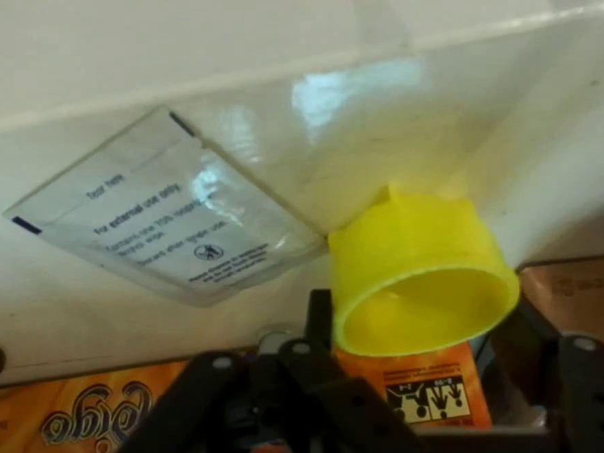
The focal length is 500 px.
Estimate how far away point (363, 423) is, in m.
0.089
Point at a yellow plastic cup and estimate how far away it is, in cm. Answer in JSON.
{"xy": [442, 283], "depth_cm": 16.4}
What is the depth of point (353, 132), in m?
0.126
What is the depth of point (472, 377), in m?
0.220
